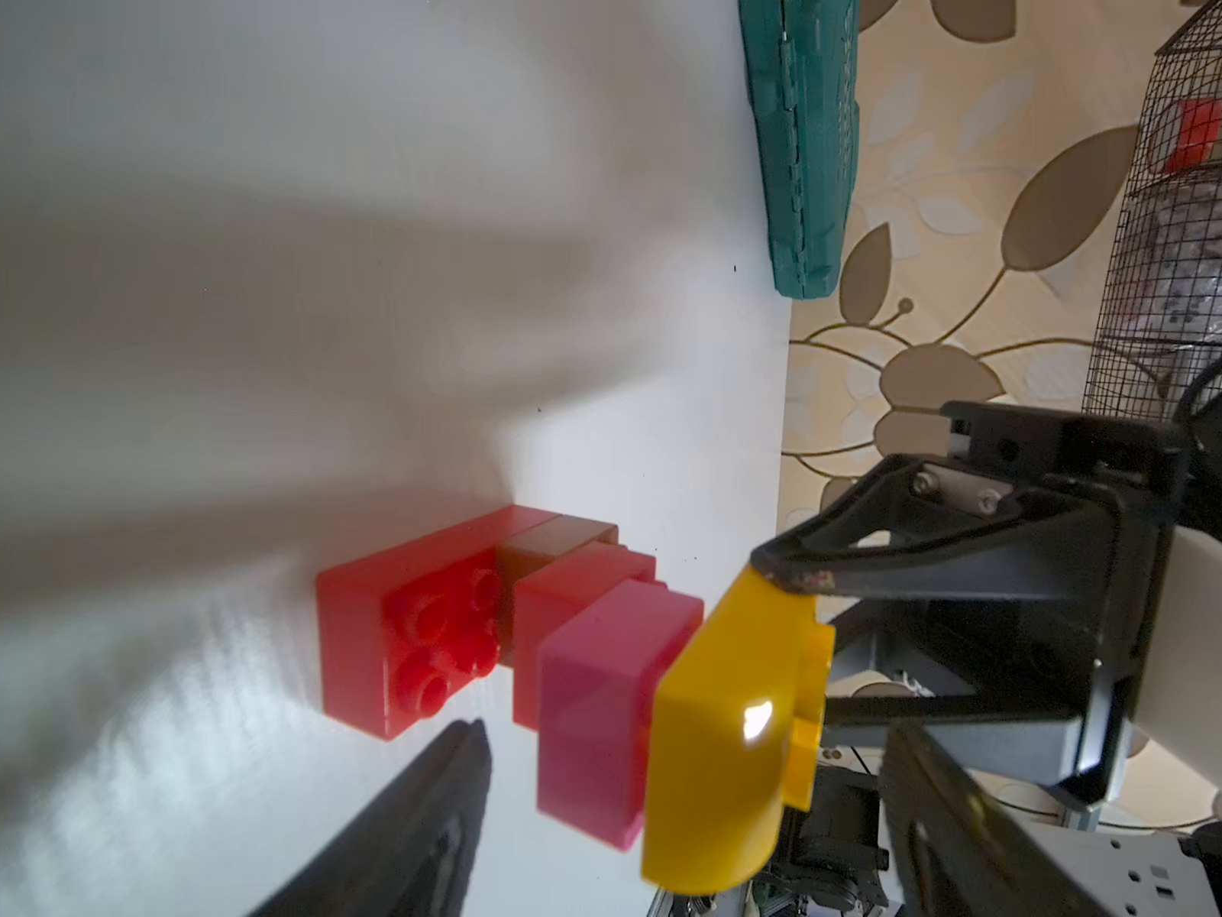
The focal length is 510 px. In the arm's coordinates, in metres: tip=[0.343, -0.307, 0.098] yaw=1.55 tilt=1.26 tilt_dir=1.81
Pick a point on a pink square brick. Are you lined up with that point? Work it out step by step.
Pink square brick: at (609, 654)
Spot straight below the gripper: (441, 682)
Offset right in the image ≈ -0.004 m
Offset up in the image ≈ 0.019 m
Image right, in the arm's axes = (cos(yaw), sin(yaw)) = (cos(1.55), sin(1.55)) = (0.021, 1.000)
Image up, in the arm's axes = (-sin(yaw), cos(yaw)) = (-1.000, 0.021)
Move = offset right × image right + offset up × image up = -0.004 × (0.021, 1.000) + 0.019 × (-1.000, 0.021) = (-0.019, -0.004) m
Target = tip + move = (0.343, -0.307) + (-0.019, -0.004) = (0.324, -0.311) m
Distance to move = √((-0.019)² + (-0.004)²) = 0.019 m
Lined up (within 0.02 m)? 0.019 < 0.02, so yes
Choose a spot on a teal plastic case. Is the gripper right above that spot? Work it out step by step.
Teal plastic case: at (797, 33)
Spot straight below the gripper: (441, 682)
Offset right in the image ≈ 0.275 m
Offset up in the image ≈ 0.234 m
Image right, in the arm's axes = (cos(yaw), sin(yaw)) = (cos(1.55), sin(1.55)) = (0.021, 1.000)
Image up, in the arm's axes = (-sin(yaw), cos(yaw)) = (-1.000, 0.021)
Move = offset right × image right + offset up × image up = 0.275 × (0.021, 1.000) + 0.234 × (-1.000, 0.021) = (-0.228, 0.280) m
Target = tip + move = (0.343, -0.307) + (-0.228, 0.280) = (0.115, -0.027) m
Distance to move = √((-0.228)² + 0.280²) = 0.361 m
Lined up (within 0.02 m)? 0.361 ≥ 0.02, so no
